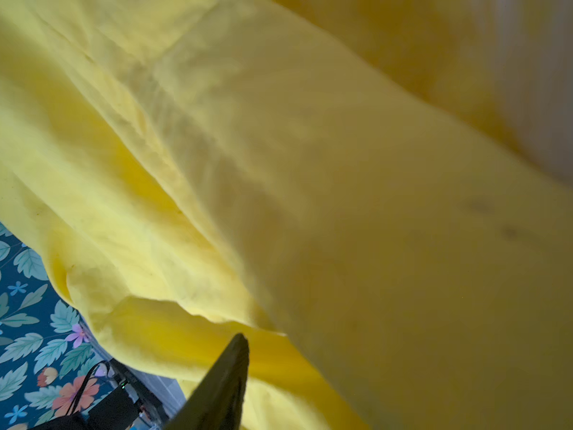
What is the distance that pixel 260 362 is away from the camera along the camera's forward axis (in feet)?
0.38

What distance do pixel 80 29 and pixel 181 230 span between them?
88mm

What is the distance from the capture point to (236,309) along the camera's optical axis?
0.367 ft

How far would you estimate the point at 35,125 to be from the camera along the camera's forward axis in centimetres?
13.9

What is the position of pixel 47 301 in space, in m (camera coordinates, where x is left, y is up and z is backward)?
(0.565, -0.191, -0.624)

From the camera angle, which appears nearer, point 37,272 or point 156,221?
point 156,221

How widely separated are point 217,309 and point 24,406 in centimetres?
81.9

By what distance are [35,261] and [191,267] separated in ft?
2.39

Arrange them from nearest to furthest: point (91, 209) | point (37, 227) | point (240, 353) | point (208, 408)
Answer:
point (208, 408)
point (240, 353)
point (91, 209)
point (37, 227)

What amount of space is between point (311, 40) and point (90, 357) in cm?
90.3

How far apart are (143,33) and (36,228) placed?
20.9 cm

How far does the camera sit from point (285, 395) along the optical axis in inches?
4.33

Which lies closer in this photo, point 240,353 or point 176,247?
point 240,353

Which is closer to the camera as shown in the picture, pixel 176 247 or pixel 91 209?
pixel 176 247

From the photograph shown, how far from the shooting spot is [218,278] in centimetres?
11.0

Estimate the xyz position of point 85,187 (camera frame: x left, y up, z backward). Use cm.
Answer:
(11.0, 1.5, -14.0)

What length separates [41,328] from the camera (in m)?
0.62

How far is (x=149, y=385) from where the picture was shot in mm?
416

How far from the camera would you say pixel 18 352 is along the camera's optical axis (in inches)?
23.34

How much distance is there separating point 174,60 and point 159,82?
10 mm

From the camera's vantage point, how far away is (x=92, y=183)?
5.30 inches

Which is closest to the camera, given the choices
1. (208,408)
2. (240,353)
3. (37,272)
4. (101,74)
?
(208,408)

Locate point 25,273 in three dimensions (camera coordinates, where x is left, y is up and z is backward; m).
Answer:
(0.589, -0.123, -0.597)
